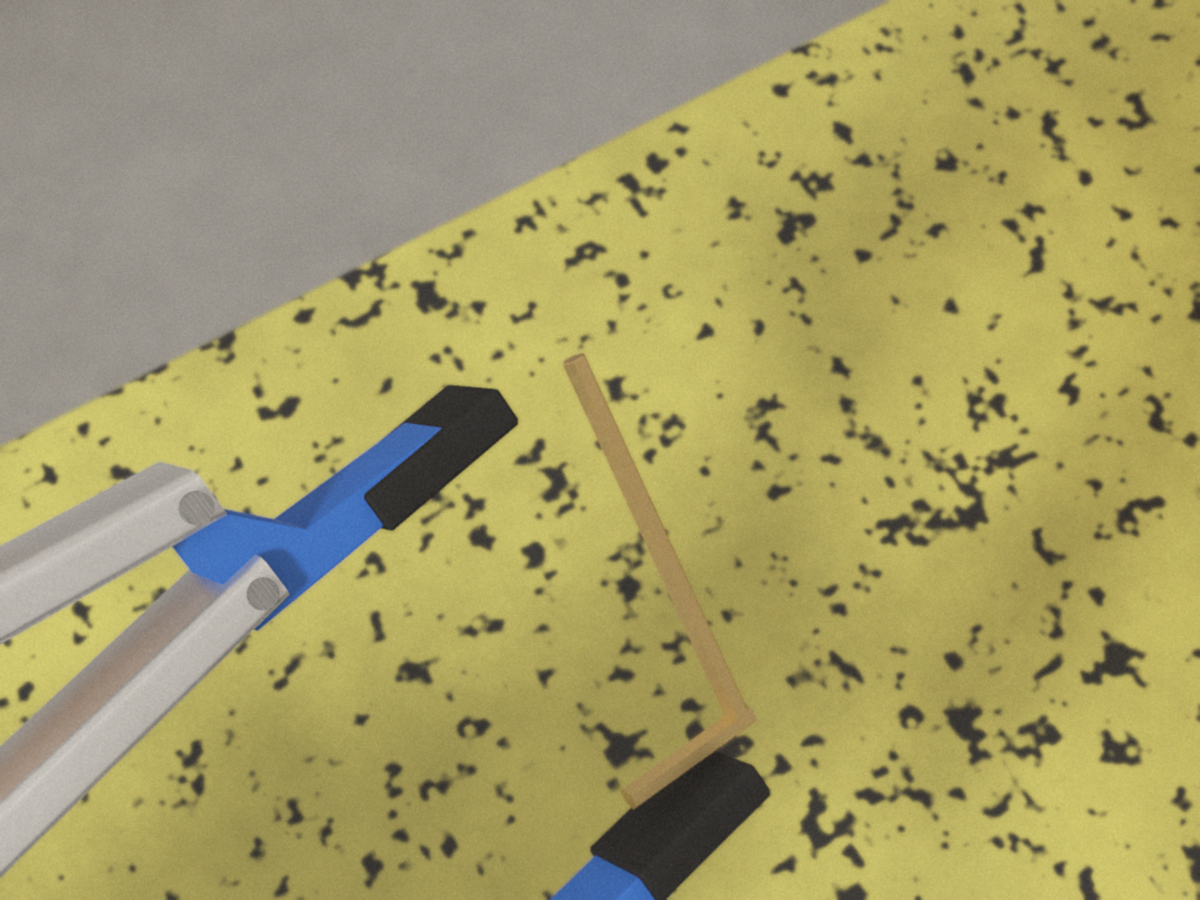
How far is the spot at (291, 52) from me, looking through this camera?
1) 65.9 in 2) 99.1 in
1)
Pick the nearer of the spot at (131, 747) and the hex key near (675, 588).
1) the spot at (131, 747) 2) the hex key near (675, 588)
1)
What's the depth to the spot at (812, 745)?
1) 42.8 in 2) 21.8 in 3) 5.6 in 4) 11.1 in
2)
